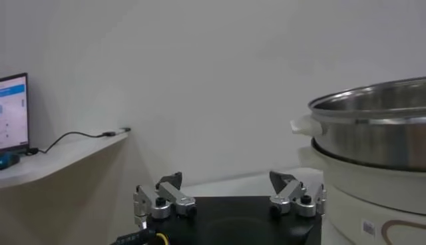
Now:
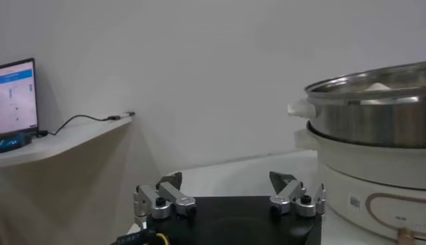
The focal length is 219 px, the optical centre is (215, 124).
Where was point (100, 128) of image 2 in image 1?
[94, 146]
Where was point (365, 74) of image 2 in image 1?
[371, 89]
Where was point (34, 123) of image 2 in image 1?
[25, 140]
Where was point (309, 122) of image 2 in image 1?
[314, 139]
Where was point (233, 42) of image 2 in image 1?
[232, 57]
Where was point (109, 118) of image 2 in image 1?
[104, 135]
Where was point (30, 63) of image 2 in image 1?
[23, 78]
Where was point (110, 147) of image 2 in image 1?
[104, 164]
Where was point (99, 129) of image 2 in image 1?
[93, 146]
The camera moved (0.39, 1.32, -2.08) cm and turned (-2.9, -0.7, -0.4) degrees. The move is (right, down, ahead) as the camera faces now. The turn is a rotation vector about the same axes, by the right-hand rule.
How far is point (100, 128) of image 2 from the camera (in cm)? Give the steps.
Match in image 1: (94, 146)
Lens distortion: small
Without the rotation = (94, 146) rotated by (2.9, 0.7, 0.4) degrees = (98, 134)
Shift in y = 134 - 128 = 6 px, too small to triangulate
Depth ≈ 55.8 cm
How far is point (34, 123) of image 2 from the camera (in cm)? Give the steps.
Match in image 1: (25, 140)
Lens distortion: small
Without the rotation = (25, 140) rotated by (2.9, 0.7, 0.4) degrees = (30, 127)
Shift in x = 30 - 34 = -4 px, too small to triangulate
Depth ≈ 68.8 cm
